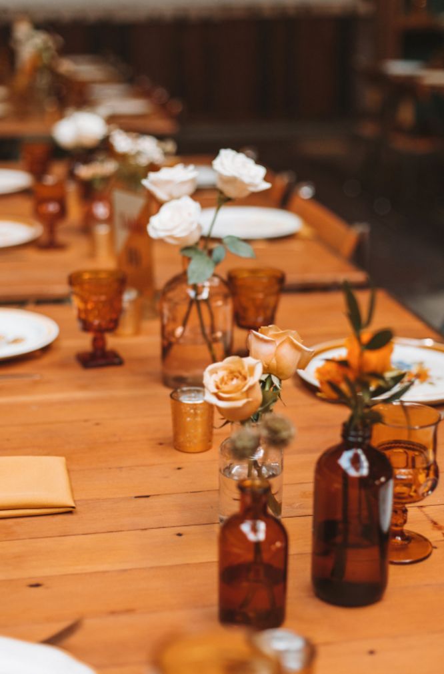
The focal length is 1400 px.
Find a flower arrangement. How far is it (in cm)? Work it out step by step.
Position in the image: (197, 245)
Edge pixels: (199, 378), (221, 149)
Span in the image = √((221 − 199)² + (378 − 149)²) = 230 px
Real span ≈ 29.6 cm
Distance = focal length × real span ÷ span in the image = 1400 × 29.6 ÷ 230 = 180.2 cm
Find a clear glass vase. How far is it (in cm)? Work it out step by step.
Position in the image: (193, 328)
Edge pixels: (183, 385), (212, 275)
Span in the image = √((212 − 183)² + (385 − 275)²) = 114 px
Real span ≈ 15.5 cm
Distance = focal length × real span ÷ span in the image = 1400 × 15.5 ÷ 114 = 190.4 cm
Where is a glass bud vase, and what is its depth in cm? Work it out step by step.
Position in the image: (352, 521)
Edge pixels: (347, 604), (356, 429)
Span in the image = √((356 − 347)² + (604 − 429)²) = 175 px
Real span ≈ 17.1 cm
Distance = focal length × real span ÷ span in the image = 1400 × 17.1 ÷ 175 = 136.8 cm
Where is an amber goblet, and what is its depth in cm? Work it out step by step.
Position in the image: (99, 311)
Edge pixels: (97, 270), (100, 366)
Span in the image = √((100 − 97)² + (366 − 270)²) = 96 px
Real span ≈ 13.5 cm
Distance = focal length × real span ÷ span in the image = 1400 × 13.5 ÷ 96 = 196.9 cm
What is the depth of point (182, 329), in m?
1.932
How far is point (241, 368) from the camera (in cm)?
140.2
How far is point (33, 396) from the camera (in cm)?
187.3
